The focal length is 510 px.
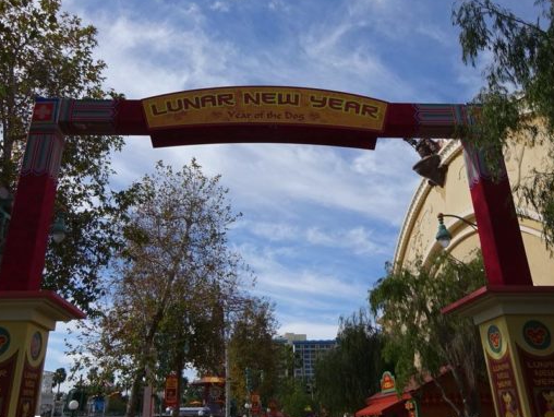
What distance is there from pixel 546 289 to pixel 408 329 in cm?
870

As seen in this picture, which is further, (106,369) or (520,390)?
(106,369)

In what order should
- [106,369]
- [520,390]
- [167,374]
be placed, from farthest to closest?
[167,374] → [106,369] → [520,390]

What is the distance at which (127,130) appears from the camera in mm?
9759

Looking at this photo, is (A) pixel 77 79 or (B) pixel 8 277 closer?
(B) pixel 8 277

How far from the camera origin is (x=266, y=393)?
5286cm

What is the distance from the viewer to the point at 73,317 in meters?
8.34

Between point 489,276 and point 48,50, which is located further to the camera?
point 48,50

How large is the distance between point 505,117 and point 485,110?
329mm

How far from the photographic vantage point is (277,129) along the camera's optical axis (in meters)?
9.93

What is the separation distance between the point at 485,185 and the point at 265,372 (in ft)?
113

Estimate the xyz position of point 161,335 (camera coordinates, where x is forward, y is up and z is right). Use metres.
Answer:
(22.48, -5.58, -5.06)

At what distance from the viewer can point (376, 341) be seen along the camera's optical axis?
31.0m

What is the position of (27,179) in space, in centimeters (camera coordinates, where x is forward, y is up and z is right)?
(868, 50, -430)

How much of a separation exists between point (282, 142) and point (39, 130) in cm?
461

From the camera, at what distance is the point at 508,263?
28.5 ft

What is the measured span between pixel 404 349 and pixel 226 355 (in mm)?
18332

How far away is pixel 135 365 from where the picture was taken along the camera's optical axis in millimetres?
19253

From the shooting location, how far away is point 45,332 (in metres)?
8.03

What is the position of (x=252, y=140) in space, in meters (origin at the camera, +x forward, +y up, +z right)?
(10.22, 1.36, -0.49)

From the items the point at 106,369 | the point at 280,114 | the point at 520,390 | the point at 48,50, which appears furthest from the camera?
the point at 106,369

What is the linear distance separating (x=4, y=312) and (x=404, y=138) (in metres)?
7.66

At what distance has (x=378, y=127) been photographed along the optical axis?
9.90 m
